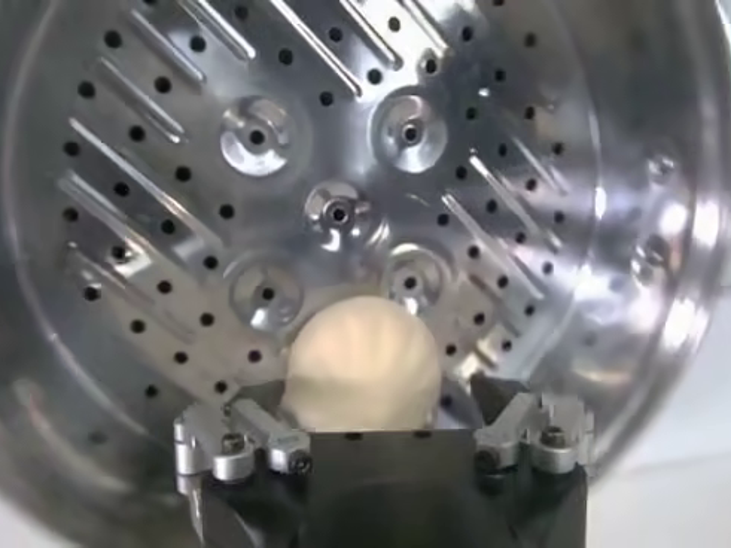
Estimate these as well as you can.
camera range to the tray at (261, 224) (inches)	9.0
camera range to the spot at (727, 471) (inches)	20.9
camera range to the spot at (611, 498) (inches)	19.7
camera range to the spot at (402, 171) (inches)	9.2
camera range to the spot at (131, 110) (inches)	8.1
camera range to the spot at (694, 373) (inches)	19.2
